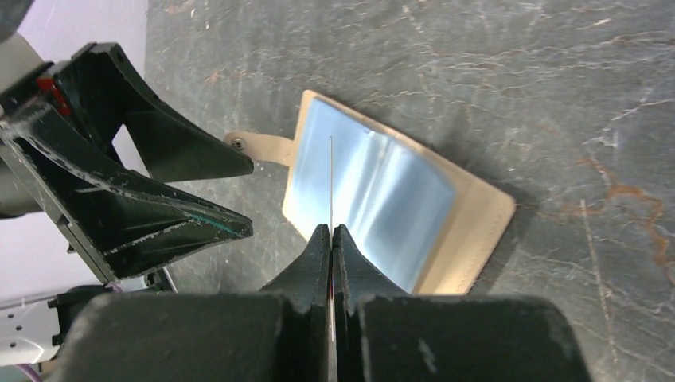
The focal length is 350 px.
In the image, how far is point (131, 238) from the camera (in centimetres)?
19.2

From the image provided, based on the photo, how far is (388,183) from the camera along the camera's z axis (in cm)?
18.7

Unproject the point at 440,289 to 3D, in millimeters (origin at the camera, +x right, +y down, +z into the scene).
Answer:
(50, 47, 165)

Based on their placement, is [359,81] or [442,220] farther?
[359,81]

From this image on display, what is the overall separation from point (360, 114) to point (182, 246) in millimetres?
134

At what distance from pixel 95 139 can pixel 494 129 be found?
0.215 m

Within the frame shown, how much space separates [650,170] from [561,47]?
0.056 metres

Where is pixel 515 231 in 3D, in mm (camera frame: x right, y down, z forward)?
(80, 17, 152)

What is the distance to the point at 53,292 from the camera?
744 mm

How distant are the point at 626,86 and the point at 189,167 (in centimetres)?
25.2

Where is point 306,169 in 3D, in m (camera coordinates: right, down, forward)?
(-0.020, -0.016, 0.240)

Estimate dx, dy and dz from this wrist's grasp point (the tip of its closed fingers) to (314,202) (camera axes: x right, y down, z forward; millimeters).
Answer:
(-13, -10, 89)

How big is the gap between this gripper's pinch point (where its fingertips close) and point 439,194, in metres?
0.051

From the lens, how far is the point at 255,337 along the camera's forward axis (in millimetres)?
31

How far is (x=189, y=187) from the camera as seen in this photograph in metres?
0.446

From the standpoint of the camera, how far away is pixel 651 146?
4.62 inches

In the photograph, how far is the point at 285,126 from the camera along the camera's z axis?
27.6 cm

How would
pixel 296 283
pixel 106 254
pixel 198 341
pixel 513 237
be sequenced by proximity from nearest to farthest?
pixel 198 341 → pixel 296 283 → pixel 513 237 → pixel 106 254

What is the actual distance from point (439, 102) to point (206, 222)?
14.5cm

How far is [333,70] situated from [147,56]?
1.460 ft

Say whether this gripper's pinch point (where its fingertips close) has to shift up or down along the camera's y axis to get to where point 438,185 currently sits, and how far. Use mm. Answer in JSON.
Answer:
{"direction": "up", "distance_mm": 20}

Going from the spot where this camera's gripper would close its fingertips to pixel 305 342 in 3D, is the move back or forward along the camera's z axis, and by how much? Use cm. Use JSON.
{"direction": "back", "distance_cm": 10.1}

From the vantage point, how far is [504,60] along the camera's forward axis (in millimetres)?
150

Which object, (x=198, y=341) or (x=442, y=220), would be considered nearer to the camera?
(x=198, y=341)

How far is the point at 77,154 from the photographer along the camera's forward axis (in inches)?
6.18

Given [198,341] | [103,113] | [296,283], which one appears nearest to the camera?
[198,341]

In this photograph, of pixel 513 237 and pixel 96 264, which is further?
pixel 96 264
